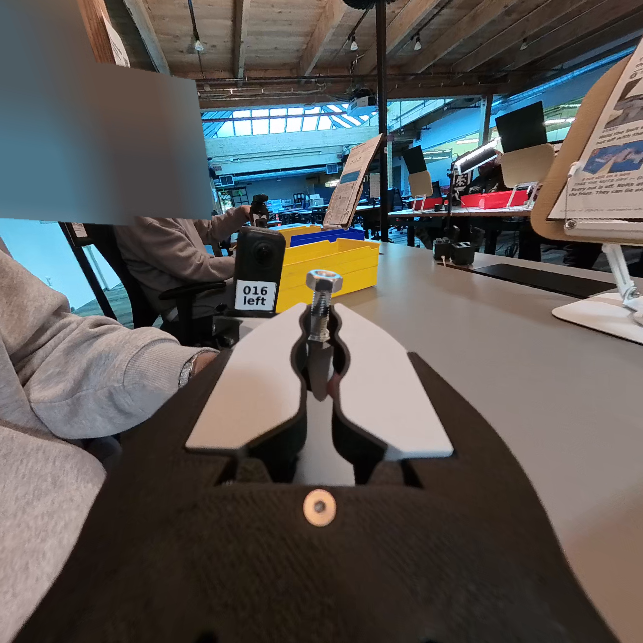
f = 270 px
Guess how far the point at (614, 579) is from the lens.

14.8 cm

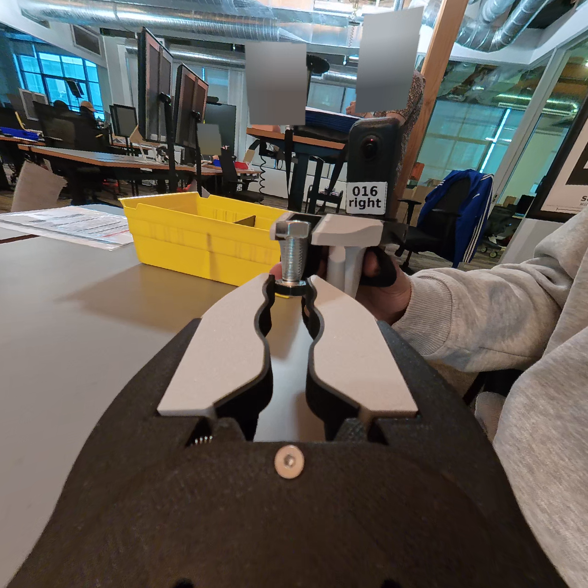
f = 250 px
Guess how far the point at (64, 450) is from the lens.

16.0 cm

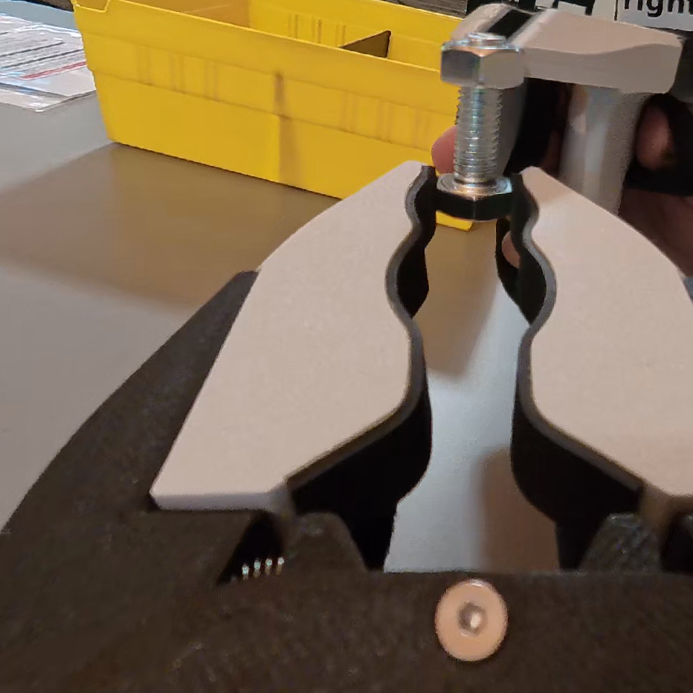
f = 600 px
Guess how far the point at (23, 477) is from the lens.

23.7 cm

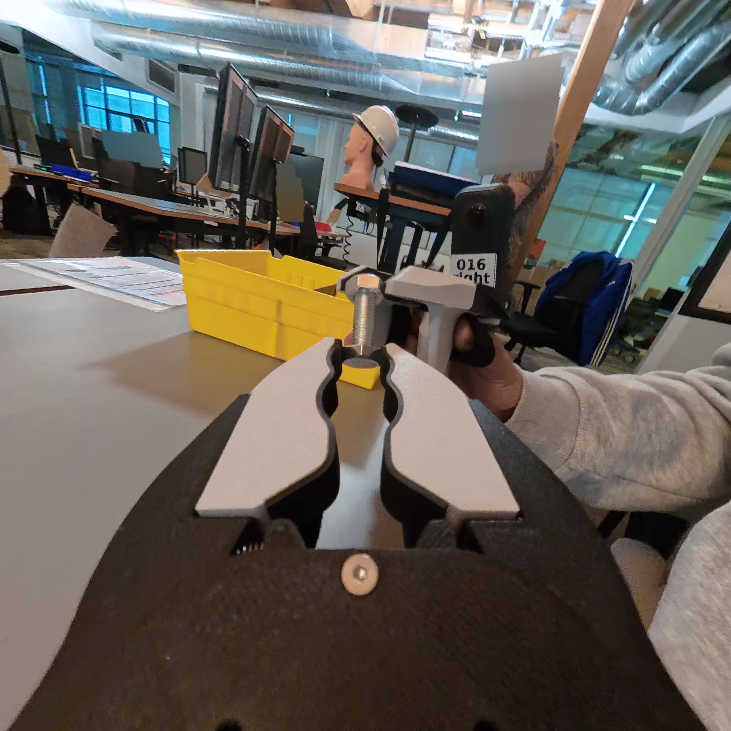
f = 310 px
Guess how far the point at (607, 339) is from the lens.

201.6 cm

